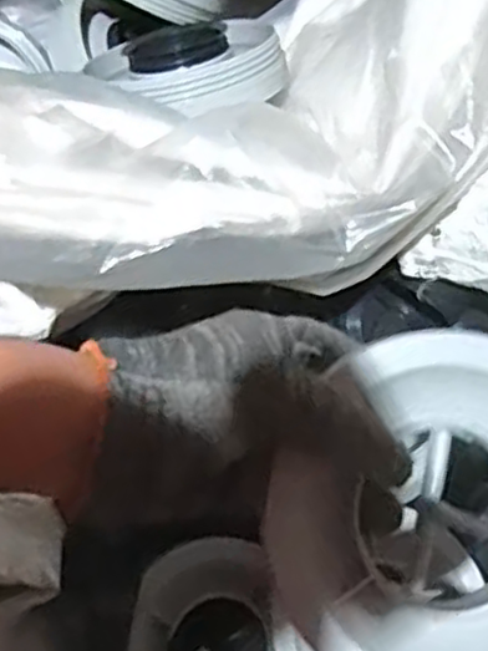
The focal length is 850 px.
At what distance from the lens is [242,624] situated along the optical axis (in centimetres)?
60.4

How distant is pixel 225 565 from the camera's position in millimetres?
559

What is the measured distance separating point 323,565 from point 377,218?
0.178 m

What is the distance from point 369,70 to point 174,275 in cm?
16.4

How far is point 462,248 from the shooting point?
0.541m

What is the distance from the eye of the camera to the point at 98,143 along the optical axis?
401 millimetres

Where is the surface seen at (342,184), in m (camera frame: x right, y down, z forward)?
(0.050, -0.072, 0.425)

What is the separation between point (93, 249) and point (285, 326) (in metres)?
0.100

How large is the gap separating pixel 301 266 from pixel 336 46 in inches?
6.14

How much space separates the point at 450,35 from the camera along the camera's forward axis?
432 millimetres

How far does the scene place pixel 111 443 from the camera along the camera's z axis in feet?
0.985

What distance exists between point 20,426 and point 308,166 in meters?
0.210

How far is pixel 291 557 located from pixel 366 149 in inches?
8.90

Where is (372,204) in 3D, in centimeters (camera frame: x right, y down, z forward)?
(6.4, -6.1, 42.2)

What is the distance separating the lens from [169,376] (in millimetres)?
302

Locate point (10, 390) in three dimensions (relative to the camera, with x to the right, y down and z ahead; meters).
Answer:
(-0.081, 0.022, 0.295)

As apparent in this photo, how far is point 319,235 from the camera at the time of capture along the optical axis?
0.423m

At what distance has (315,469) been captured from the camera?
31.4 cm
